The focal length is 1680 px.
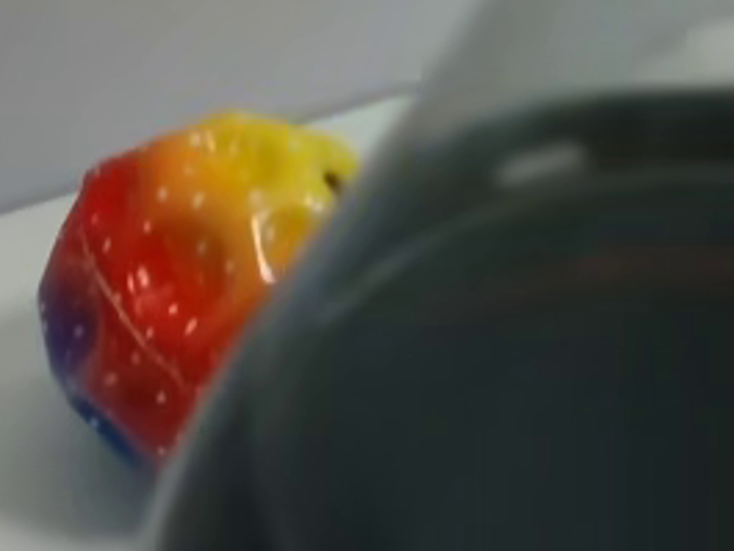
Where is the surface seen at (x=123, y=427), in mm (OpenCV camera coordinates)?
(-38, 24, 266)

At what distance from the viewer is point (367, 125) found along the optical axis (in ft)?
1.266

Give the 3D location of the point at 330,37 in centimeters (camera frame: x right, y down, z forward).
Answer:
(-0.8, -5.5, 38.9)

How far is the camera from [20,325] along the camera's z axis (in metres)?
0.324

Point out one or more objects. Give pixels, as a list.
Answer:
- bottle (724, 463)

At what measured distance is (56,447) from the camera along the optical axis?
0.983 feet

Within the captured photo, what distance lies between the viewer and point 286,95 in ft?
1.280

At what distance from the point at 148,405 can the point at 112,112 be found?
12.3 centimetres

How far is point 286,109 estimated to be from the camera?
1.284ft

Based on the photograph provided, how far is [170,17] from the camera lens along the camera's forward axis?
0.365 m

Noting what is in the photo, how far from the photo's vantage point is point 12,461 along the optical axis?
29.6 centimetres

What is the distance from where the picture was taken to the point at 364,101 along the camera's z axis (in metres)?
0.400
